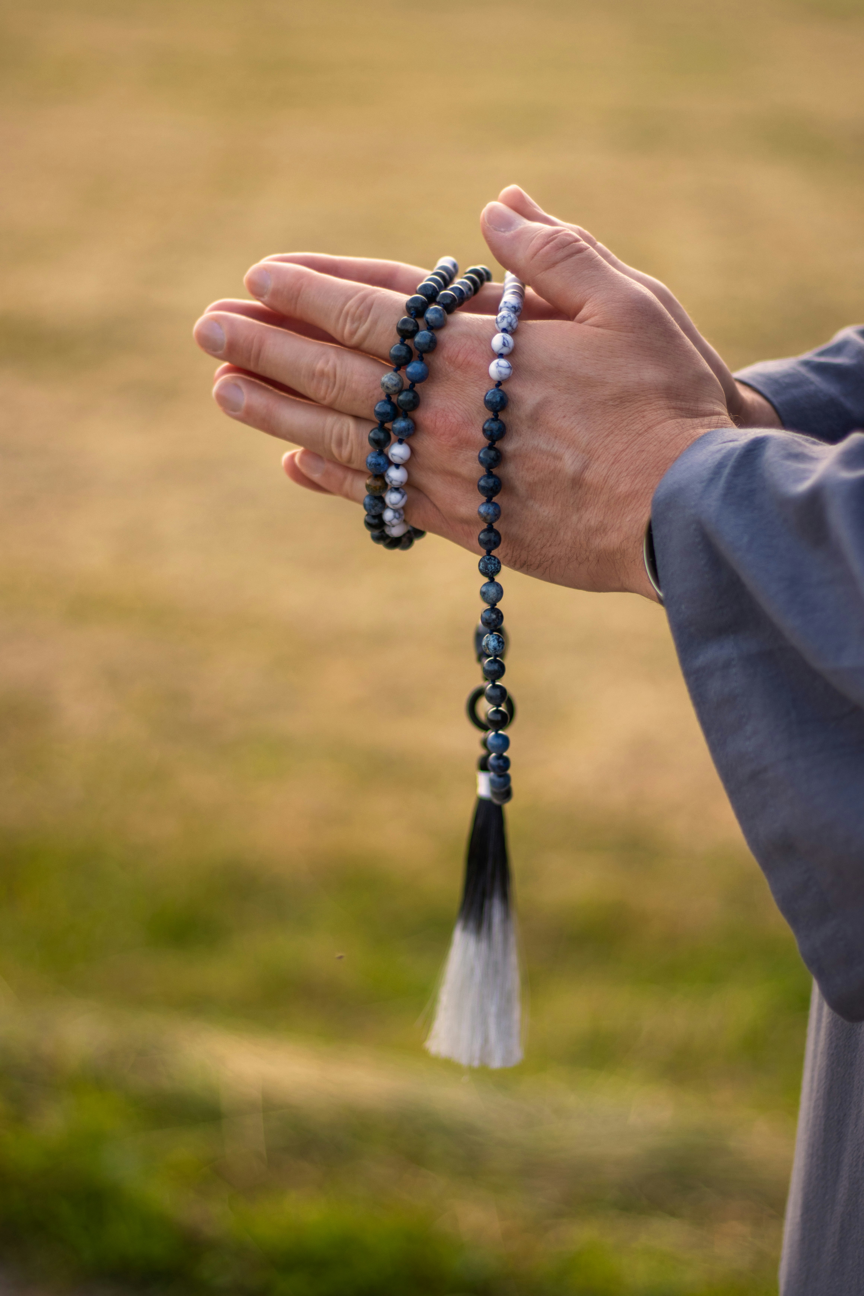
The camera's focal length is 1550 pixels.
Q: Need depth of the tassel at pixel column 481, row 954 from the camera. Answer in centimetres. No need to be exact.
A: Approximately 55 centimetres
